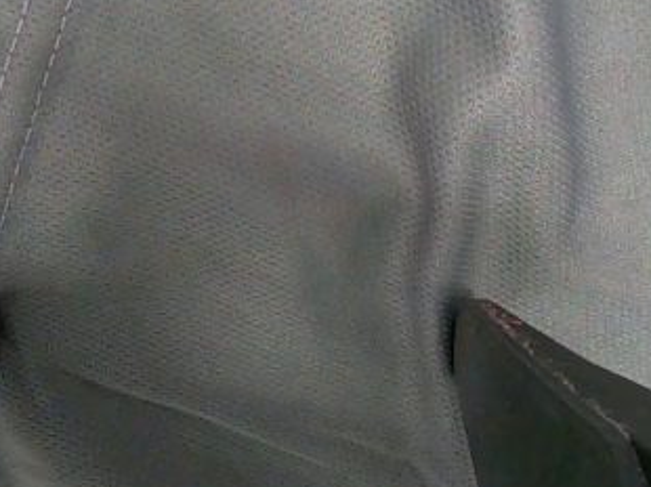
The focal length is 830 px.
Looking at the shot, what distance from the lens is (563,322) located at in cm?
15.5

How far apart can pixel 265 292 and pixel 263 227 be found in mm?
12

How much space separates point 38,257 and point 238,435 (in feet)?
0.166

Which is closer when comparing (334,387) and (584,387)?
(584,387)

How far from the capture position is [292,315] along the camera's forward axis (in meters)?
0.147

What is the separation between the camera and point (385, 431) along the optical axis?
0.517ft

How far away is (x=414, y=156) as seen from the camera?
139mm

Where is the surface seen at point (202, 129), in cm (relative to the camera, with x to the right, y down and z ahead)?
(-2.1, -1.9, 13.7)

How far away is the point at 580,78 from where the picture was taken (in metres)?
0.141

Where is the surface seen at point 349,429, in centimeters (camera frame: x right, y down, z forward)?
(0.4, 3.5, 15.7)

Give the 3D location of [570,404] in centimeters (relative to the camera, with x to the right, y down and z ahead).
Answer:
(2.8, 1.8, 9.7)

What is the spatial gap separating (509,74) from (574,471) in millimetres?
66

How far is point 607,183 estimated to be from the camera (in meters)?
0.147

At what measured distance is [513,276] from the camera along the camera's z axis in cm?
15.0

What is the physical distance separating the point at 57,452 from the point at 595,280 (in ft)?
0.342

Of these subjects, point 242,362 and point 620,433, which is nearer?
point 620,433

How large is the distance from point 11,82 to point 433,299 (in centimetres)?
8.1

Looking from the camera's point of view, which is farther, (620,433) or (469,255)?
(469,255)

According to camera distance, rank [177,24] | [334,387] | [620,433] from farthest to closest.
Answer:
[334,387] → [177,24] → [620,433]

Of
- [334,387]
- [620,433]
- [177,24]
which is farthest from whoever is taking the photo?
[334,387]

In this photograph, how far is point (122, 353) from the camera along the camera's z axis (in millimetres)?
149

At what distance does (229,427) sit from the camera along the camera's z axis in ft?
0.514
